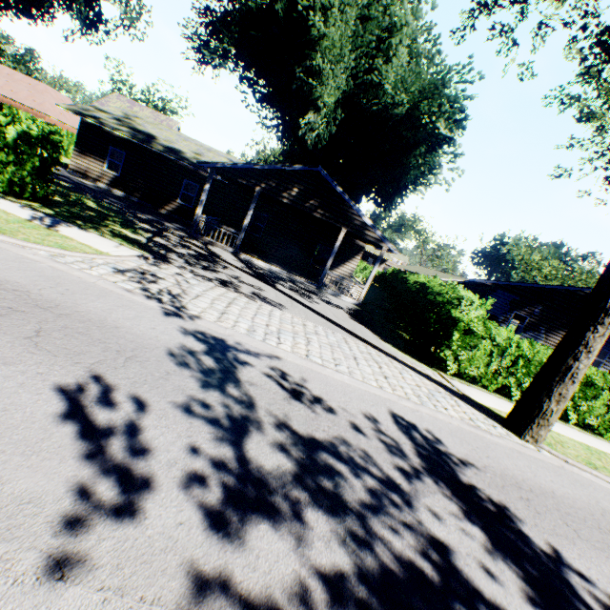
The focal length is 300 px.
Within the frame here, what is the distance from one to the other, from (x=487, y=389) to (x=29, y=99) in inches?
2761

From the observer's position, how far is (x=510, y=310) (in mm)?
21891

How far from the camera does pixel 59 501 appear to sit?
85.7 inches

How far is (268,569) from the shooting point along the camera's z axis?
2334mm

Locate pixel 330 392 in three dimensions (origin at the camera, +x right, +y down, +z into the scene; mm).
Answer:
(464, 1602, 5602)

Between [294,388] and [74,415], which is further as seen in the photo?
[294,388]

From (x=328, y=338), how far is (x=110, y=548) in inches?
273

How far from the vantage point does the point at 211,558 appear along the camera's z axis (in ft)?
7.36

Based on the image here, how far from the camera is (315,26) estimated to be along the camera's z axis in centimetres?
1955

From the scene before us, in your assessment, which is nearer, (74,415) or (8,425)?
(8,425)

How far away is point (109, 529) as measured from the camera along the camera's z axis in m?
2.15

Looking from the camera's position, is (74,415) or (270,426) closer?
(74,415)

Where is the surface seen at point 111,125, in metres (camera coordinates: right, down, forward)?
(-11.99, -11.16, 18.95)

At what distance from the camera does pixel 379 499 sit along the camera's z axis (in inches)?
139

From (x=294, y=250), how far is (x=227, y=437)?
19.0m

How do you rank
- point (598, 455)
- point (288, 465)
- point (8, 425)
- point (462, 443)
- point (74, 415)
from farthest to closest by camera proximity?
point (598, 455) > point (462, 443) > point (288, 465) > point (74, 415) > point (8, 425)

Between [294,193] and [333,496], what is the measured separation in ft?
49.4

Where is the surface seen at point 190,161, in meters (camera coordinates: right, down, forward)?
(-7.30, -9.11, 19.38)

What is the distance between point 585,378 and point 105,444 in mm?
14306

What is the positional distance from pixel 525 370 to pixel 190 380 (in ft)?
36.9

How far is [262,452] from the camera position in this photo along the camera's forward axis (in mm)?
3467

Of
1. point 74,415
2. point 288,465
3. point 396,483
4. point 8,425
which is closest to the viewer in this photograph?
point 8,425

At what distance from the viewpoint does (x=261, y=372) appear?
5.23 m
